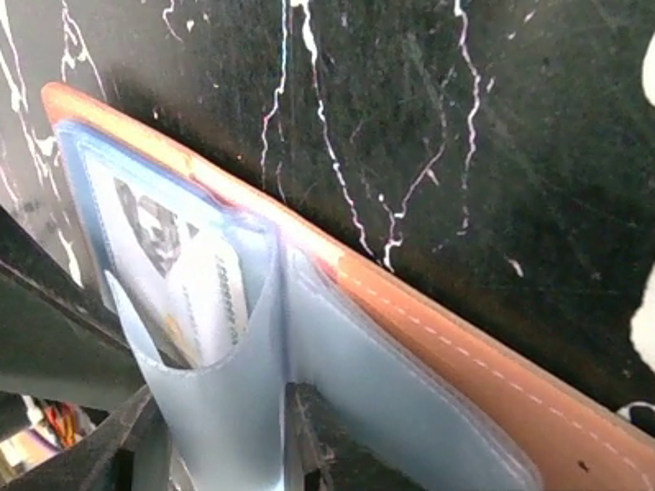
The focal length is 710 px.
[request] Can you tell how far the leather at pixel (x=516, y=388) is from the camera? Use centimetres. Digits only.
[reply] 9.8
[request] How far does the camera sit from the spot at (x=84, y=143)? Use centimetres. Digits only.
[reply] 16.4
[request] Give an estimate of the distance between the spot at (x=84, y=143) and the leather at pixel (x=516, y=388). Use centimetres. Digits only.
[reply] 11.4
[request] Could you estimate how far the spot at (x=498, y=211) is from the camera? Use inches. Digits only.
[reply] 3.7
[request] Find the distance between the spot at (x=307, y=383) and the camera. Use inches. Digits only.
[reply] 5.3
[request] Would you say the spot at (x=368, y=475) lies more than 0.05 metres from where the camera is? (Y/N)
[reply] Y.
